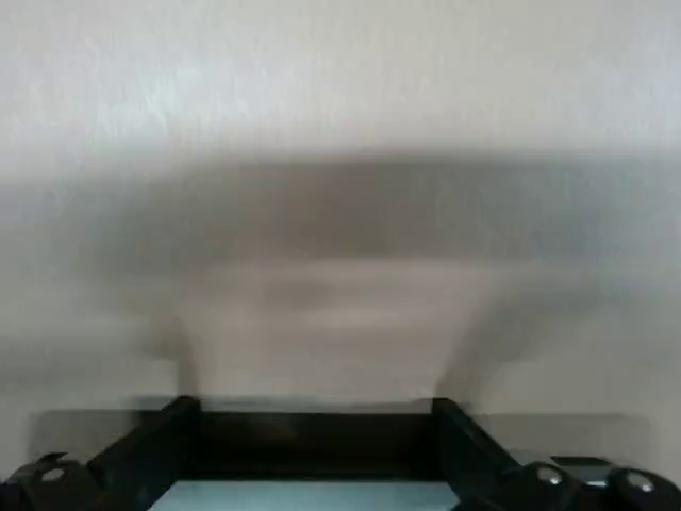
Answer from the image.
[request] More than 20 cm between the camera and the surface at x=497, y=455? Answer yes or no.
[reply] No
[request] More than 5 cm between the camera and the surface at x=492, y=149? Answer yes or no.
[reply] Yes
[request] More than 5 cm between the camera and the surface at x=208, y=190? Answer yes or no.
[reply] Yes
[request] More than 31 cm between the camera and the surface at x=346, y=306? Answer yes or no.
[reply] No
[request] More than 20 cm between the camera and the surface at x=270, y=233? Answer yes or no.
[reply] No
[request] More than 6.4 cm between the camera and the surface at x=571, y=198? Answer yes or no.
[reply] Yes
